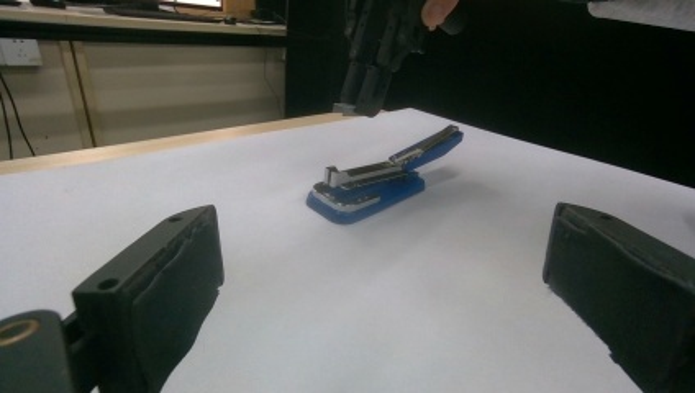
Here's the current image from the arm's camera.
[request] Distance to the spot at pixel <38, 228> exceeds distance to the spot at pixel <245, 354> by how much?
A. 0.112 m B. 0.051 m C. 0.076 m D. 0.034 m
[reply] C
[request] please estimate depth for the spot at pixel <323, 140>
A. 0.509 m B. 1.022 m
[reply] A
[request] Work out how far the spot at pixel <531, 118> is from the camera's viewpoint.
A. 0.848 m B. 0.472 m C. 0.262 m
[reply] A
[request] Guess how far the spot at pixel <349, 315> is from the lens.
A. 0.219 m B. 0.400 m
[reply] A
